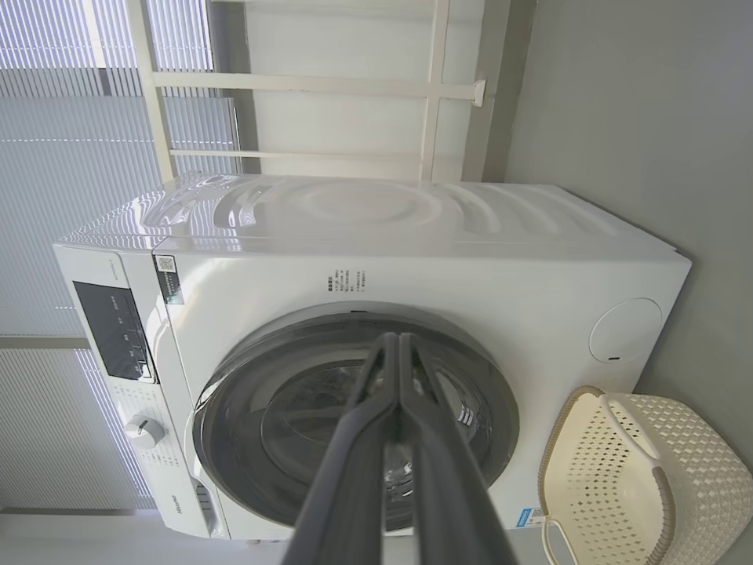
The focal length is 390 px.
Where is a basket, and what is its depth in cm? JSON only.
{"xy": [700, 479], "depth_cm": 38.8}
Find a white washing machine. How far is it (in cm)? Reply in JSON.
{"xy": [434, 260], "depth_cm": 45.5}
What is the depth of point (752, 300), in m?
0.42
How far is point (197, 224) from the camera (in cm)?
51.4
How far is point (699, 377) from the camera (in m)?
0.50
